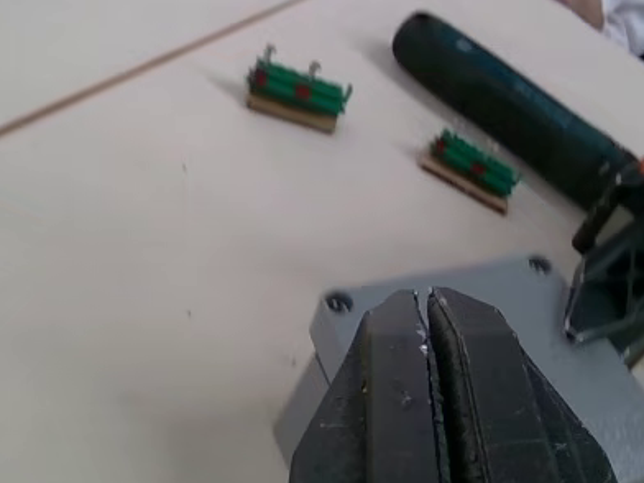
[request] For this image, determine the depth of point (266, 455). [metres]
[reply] 0.189 m
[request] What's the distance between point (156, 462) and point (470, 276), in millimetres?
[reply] 99 mm
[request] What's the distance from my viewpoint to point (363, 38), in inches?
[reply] 15.3 in
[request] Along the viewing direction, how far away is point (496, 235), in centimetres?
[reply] 31.0 cm
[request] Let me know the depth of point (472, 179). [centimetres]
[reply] 32.4 cm
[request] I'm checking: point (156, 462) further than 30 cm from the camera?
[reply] No
